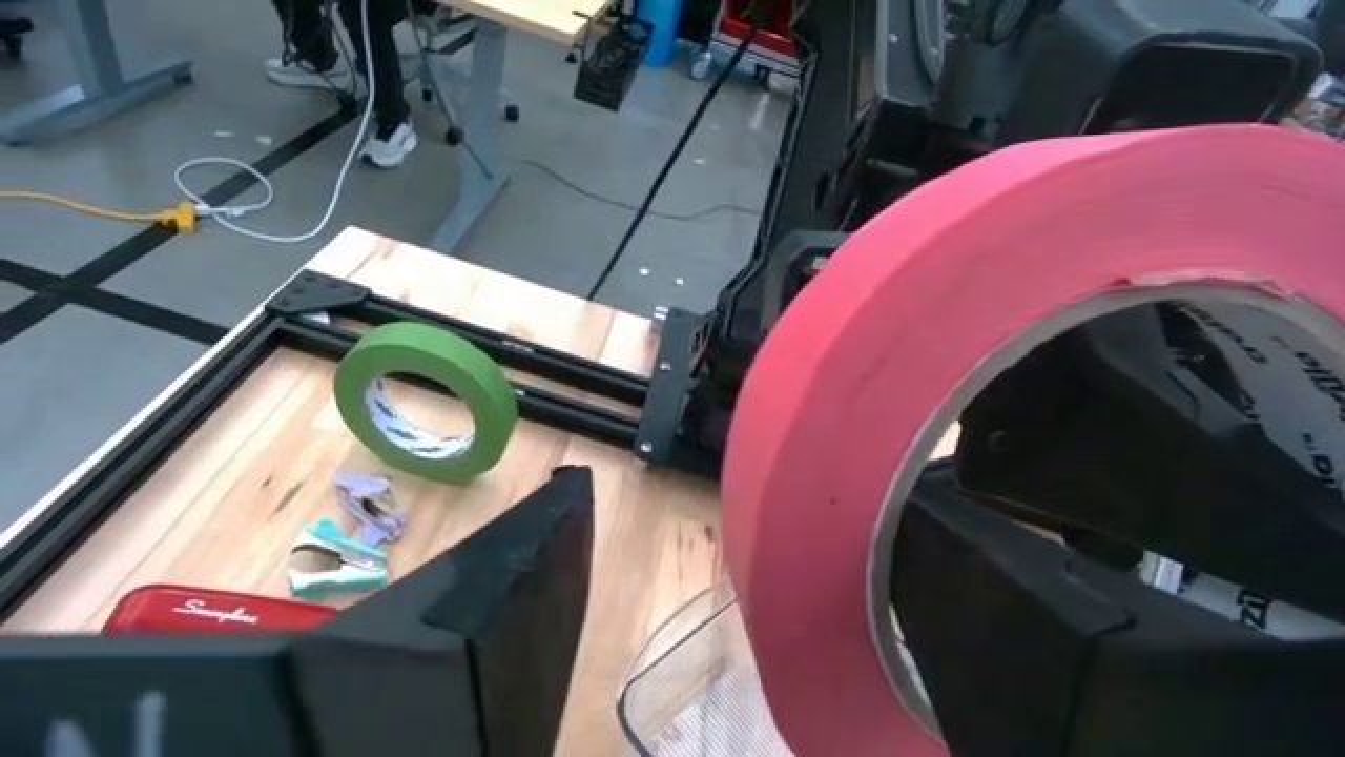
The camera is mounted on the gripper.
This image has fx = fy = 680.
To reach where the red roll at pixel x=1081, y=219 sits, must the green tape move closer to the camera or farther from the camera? closer
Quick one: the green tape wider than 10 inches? nope
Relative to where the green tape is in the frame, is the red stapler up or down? down
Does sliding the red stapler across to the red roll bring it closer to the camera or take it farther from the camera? closer
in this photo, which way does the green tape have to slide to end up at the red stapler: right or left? left
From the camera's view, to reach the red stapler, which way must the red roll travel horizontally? left
